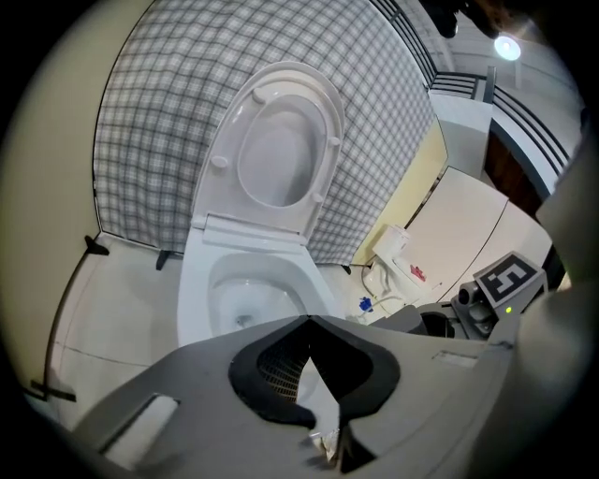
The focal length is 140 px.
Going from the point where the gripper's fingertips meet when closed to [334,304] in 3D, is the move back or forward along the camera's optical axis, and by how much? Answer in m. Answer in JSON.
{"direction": "forward", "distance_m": 0.231}

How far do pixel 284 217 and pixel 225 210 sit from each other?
0.17m

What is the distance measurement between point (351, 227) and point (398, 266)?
1.743 ft

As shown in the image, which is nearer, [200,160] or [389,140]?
[200,160]

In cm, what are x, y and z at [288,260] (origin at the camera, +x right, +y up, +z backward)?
(-3.7, -6.3, -41.6)

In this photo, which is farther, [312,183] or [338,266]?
[338,266]

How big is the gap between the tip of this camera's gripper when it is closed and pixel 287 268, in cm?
31.7

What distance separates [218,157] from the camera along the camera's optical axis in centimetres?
26.4

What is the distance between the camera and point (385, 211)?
44.87 inches

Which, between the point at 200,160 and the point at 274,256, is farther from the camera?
the point at 200,160

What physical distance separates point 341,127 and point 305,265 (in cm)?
44.4

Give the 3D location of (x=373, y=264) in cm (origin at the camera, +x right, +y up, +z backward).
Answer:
(75.3, -25.9, -136.2)

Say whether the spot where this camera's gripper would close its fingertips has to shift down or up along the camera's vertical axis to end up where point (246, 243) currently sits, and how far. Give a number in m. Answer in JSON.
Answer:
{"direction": "up", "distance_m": 0.042}

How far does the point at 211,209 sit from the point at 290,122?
0.34m

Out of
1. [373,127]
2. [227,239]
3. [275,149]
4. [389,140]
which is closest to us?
[227,239]

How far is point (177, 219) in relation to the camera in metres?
0.54

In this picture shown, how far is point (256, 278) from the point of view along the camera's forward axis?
1.434ft

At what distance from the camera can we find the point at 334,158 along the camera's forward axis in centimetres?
40.6

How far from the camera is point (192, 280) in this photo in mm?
217

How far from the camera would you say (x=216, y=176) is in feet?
0.95

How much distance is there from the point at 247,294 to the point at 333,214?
28.07 inches

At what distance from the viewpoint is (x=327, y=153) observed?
387mm

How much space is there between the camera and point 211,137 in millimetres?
415

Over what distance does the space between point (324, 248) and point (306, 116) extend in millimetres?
877

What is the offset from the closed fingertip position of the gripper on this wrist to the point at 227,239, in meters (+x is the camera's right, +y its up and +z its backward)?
(-0.195, 0.052, -0.229)

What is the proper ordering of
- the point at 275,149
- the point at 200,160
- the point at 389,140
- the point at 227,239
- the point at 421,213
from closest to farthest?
1. the point at 227,239
2. the point at 275,149
3. the point at 200,160
4. the point at 389,140
5. the point at 421,213

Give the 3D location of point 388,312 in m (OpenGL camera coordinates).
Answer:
(0.830, -0.699, -1.129)
